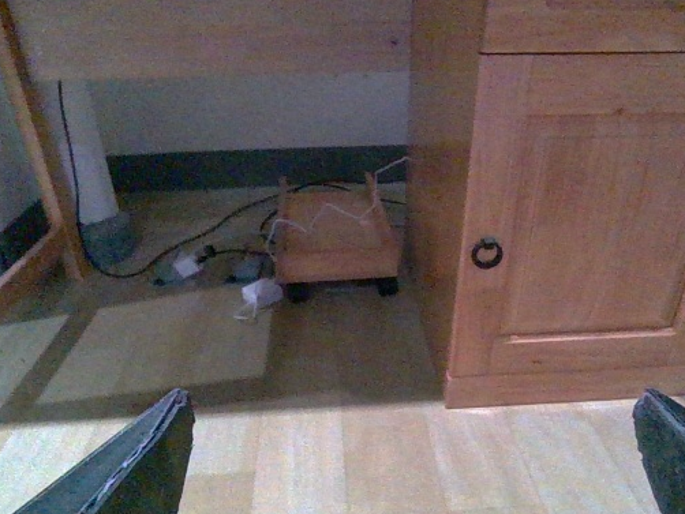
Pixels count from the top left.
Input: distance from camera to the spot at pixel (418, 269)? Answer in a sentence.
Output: In camera coordinates, the spot at pixel (418, 269) has a depth of 1.011 m.
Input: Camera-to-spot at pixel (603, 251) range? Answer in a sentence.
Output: Measured from the camera, the spot at pixel (603, 251) is 0.726 m away.
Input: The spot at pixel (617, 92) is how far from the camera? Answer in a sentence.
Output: The spot at pixel (617, 92) lies at roughly 0.626 m from the camera.
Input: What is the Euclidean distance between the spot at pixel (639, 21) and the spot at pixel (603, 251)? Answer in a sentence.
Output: In the real scene, the spot at pixel (639, 21) and the spot at pixel (603, 251) are separated by 0.287 m, point to point.
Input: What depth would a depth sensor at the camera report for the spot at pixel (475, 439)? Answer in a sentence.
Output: The spot at pixel (475, 439) lies at roughly 0.789 m from the camera.
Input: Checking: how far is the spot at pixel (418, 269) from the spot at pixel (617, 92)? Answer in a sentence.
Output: distance from the spot at pixel (418, 269) to the spot at pixel (617, 92) is roughly 0.476 m
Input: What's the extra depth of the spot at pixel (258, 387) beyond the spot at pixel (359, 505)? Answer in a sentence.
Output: Relative to the camera, the spot at pixel (258, 387) is deeper than the spot at pixel (359, 505) by 0.215 m.
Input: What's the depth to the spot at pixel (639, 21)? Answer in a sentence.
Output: Measured from the camera, the spot at pixel (639, 21) is 0.590 m away.
